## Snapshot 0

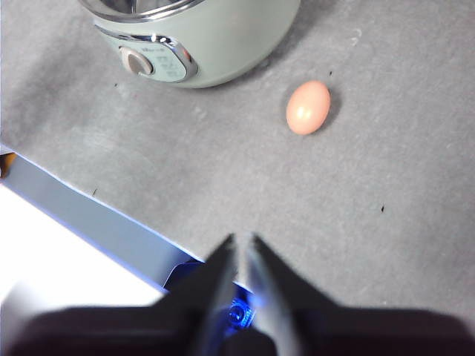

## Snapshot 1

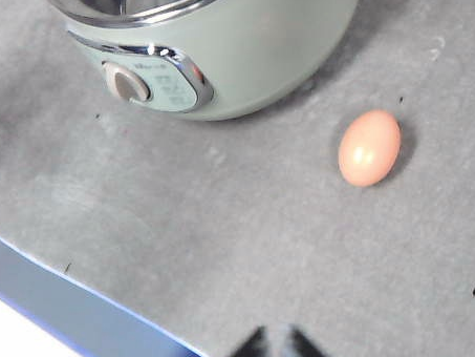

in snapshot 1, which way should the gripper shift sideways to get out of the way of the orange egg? left
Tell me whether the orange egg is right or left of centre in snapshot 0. right
